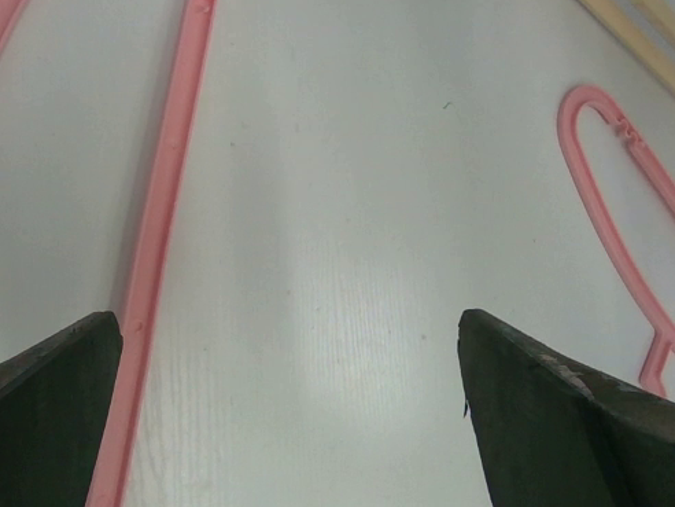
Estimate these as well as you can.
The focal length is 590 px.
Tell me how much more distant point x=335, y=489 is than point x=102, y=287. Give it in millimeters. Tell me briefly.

62 mm, approximately.

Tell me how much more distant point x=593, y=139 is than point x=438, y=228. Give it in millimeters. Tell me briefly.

102 mm, approximately.

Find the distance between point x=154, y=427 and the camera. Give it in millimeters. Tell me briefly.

285 mm from the camera.

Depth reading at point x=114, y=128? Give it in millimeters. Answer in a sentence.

It's about 286 mm away.

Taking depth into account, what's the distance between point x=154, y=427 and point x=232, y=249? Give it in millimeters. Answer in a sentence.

The distance is about 99 mm.

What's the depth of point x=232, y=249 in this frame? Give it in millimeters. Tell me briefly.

Depth: 316 mm.

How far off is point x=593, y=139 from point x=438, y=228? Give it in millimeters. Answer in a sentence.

It's about 192 mm.

